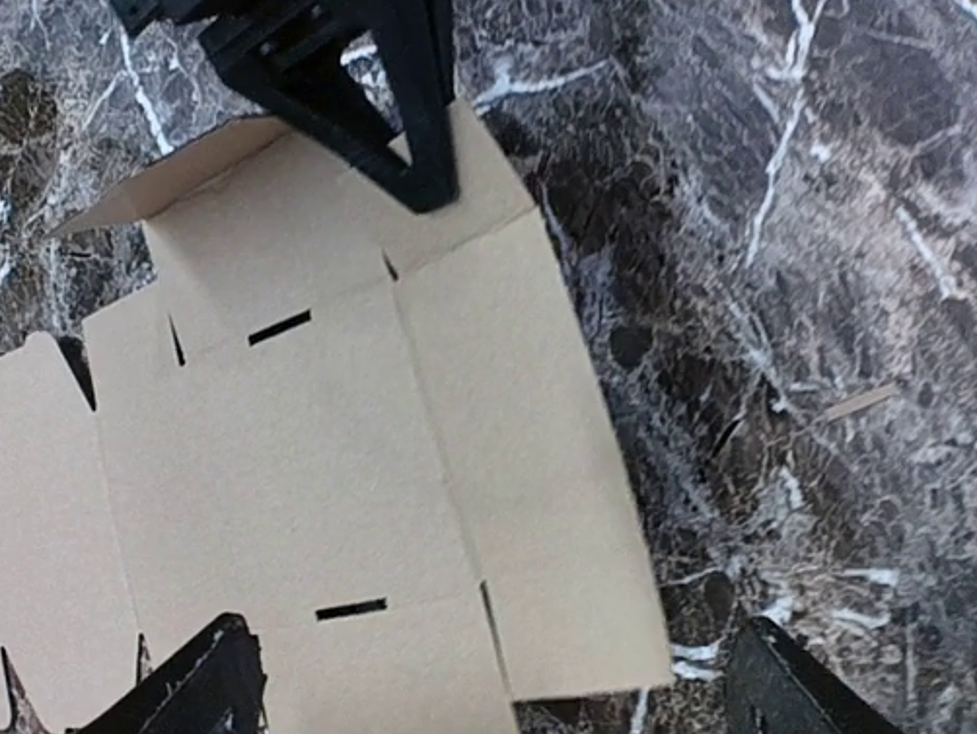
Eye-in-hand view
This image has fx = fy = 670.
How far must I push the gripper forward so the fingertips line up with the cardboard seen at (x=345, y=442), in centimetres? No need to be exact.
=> around 11 cm
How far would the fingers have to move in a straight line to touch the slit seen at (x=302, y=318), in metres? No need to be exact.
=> around 0.15 m
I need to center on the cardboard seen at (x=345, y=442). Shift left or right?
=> left
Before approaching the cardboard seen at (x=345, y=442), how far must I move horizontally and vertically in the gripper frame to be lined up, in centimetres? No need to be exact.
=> 5 cm left and 4 cm down
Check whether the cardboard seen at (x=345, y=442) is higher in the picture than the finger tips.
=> yes
